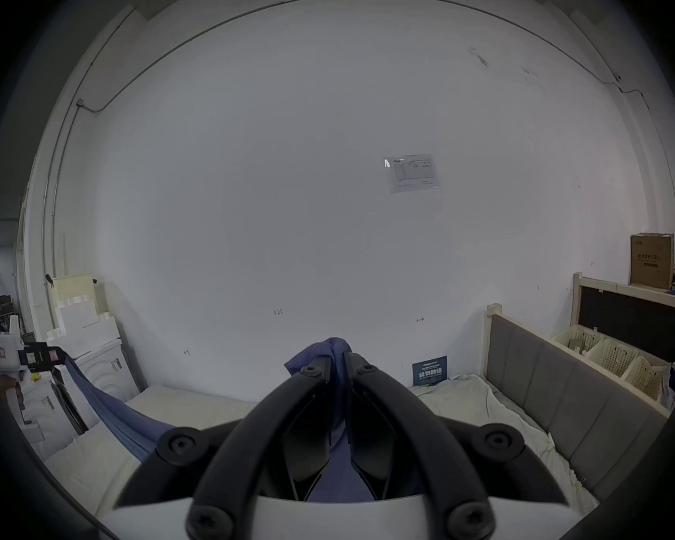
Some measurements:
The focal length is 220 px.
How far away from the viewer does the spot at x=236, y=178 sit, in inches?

34 in.

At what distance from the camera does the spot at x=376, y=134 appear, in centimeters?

80 cm.

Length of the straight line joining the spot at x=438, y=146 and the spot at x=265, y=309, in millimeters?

1063 mm.

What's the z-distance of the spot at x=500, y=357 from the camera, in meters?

0.67 m.

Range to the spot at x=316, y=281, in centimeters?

89 cm.

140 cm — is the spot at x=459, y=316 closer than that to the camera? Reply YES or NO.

YES.

